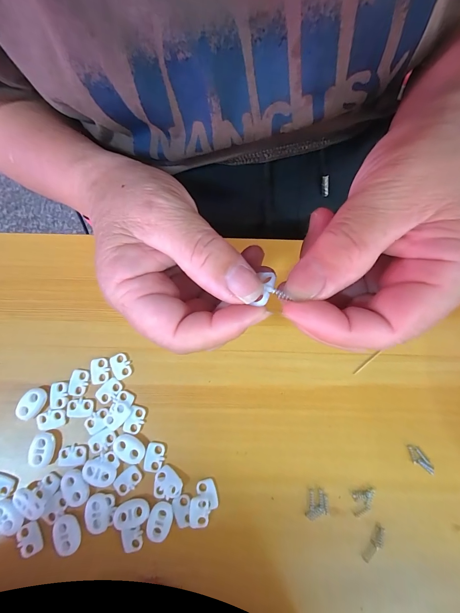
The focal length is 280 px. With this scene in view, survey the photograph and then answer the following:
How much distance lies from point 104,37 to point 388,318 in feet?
0.610

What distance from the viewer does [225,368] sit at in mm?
207

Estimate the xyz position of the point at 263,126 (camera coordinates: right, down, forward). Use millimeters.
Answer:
(21, -116, 181)

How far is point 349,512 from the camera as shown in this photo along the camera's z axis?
0.613ft

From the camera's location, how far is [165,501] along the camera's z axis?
0.607ft

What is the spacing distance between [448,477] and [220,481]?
0.155 metres

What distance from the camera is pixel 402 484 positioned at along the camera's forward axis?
0.191 meters

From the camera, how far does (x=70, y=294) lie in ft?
0.723

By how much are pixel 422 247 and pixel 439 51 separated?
185 mm

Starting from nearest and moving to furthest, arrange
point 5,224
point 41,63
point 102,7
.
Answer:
1. point 102,7
2. point 41,63
3. point 5,224

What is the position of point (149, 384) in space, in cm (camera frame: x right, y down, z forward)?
(-5.8, 5.7, 20.4)

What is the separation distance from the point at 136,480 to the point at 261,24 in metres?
0.284

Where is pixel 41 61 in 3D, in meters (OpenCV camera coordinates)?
(-0.103, -0.133, 0.152)

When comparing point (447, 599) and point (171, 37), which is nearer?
point (171, 37)

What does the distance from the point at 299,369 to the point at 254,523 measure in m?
0.106

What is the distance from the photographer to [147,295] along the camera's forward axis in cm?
12.0

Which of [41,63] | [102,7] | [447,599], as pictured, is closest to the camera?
[102,7]

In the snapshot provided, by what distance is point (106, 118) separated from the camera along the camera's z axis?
17.7cm

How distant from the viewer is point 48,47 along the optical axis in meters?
0.145

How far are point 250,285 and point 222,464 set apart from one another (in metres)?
0.140

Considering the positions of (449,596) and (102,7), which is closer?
(102,7)

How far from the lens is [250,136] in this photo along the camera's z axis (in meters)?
0.184

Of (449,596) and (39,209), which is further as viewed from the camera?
(39,209)
